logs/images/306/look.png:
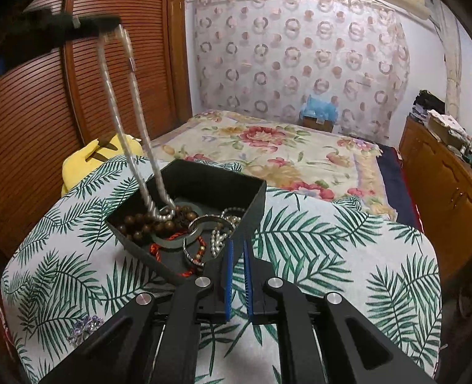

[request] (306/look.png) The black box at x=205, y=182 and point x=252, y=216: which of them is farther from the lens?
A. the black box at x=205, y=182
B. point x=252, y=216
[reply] A
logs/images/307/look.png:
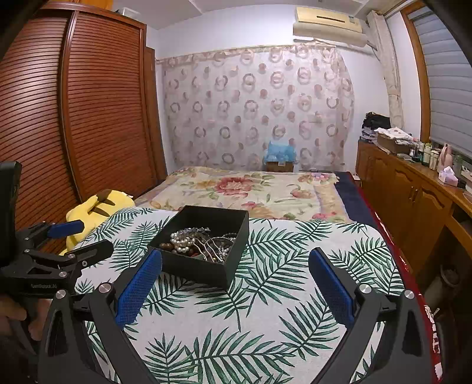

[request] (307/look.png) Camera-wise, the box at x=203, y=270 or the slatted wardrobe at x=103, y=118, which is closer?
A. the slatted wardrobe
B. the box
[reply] B
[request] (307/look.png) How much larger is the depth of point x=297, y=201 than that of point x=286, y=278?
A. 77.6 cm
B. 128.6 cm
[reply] A
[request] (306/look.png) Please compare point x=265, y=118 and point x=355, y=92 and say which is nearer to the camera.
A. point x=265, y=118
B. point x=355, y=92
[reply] B
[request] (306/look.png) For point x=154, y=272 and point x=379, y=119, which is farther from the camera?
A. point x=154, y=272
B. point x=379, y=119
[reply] B
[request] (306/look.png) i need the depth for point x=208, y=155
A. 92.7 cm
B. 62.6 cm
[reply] A
